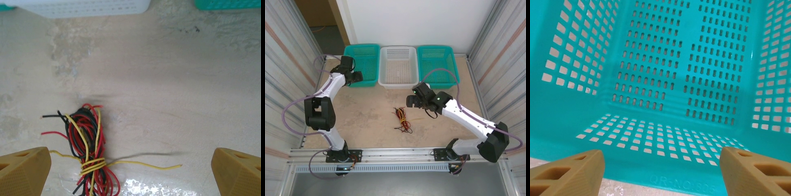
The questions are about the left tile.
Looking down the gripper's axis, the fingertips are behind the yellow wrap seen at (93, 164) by 3.6 inches.
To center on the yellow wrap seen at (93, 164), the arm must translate left.
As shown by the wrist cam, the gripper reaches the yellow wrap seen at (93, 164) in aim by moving down.
